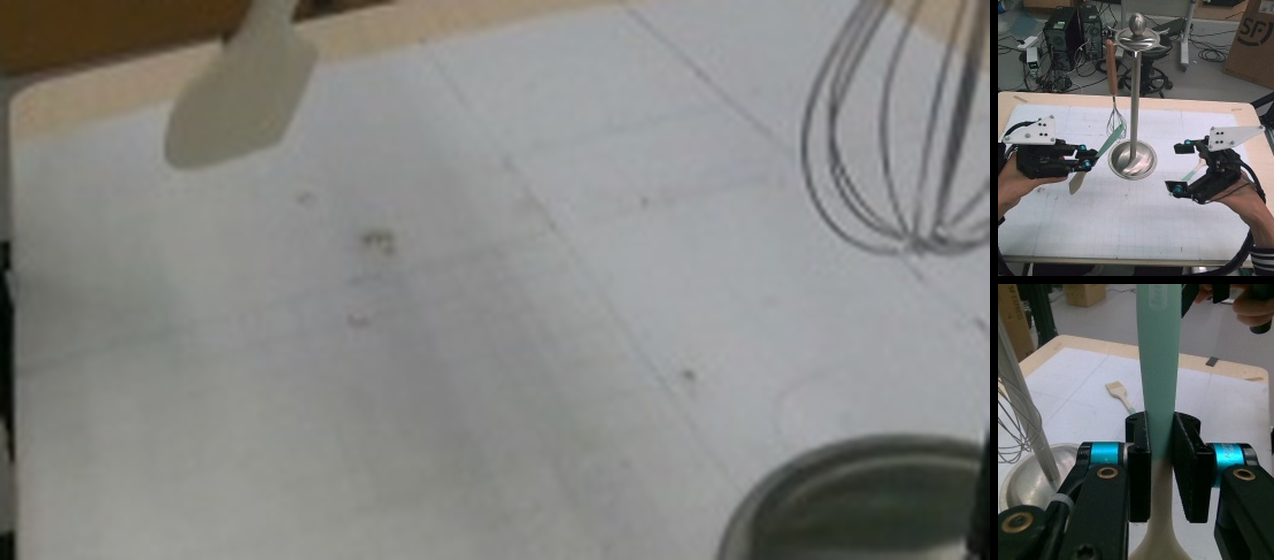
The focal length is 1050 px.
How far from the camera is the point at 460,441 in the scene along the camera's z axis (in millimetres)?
393

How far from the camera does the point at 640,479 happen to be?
1.242 ft

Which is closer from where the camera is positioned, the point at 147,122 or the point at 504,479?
the point at 504,479

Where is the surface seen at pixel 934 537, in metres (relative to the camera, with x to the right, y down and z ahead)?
(0.138, 0.082, 0.349)

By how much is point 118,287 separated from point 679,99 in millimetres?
303

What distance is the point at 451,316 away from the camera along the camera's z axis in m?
0.446

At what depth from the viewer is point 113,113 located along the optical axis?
1.950 feet

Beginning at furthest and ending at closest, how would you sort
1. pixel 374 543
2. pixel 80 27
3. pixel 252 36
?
1. pixel 80 27
2. pixel 374 543
3. pixel 252 36

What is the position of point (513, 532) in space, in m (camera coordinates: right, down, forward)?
(0.006, 0.087, 0.361)

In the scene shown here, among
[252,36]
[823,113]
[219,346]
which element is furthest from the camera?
[823,113]

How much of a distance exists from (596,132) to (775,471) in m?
0.227

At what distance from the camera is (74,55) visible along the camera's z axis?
1954 mm

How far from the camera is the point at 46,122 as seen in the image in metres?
0.589

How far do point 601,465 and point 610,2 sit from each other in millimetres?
398

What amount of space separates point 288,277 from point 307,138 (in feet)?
0.381

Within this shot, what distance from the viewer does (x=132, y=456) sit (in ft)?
1.273

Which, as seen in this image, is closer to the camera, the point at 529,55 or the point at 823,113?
the point at 823,113

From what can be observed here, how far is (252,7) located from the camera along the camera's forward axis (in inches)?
8.84

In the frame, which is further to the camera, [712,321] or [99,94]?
[99,94]

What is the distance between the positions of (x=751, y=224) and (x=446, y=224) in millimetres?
136

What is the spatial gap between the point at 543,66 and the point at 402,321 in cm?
22.2

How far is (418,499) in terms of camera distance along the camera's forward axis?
1.220 feet

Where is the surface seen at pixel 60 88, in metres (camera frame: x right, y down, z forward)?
(-0.272, -0.120, 0.634)
